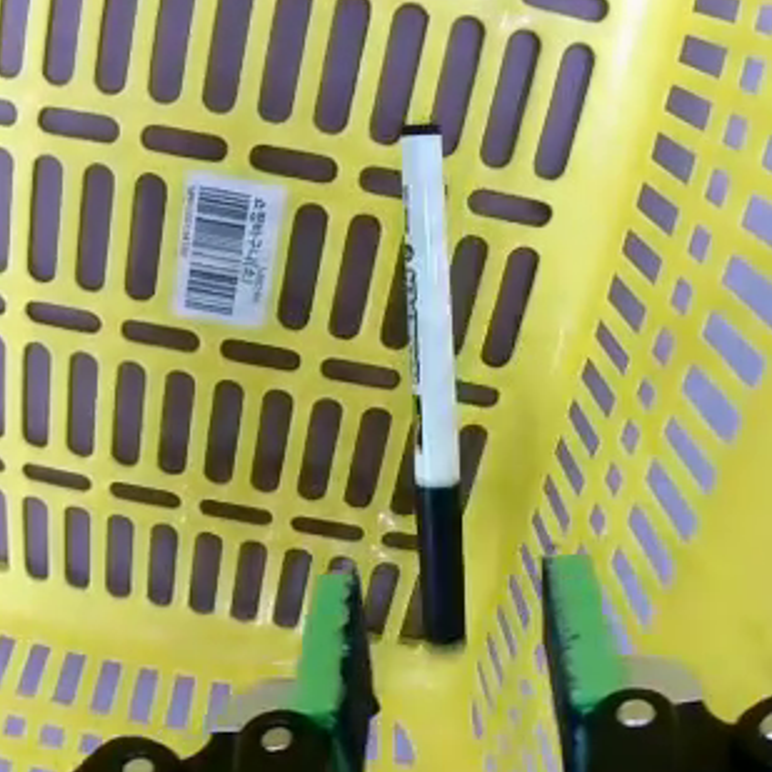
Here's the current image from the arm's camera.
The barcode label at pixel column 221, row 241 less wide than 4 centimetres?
Yes.

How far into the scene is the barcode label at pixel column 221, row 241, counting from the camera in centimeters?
Around 23 centimetres.

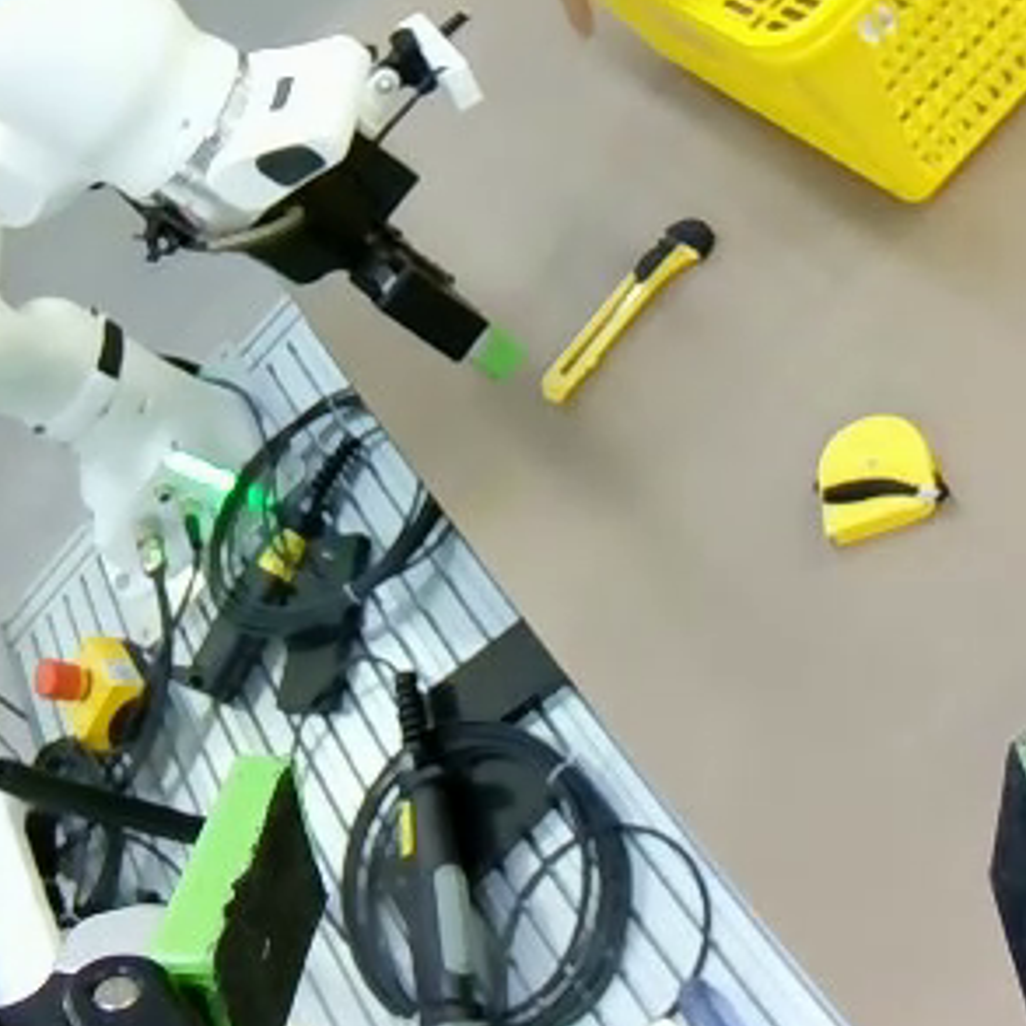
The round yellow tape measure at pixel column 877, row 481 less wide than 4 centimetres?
No.

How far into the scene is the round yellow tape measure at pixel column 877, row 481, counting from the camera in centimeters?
Around 62 centimetres.

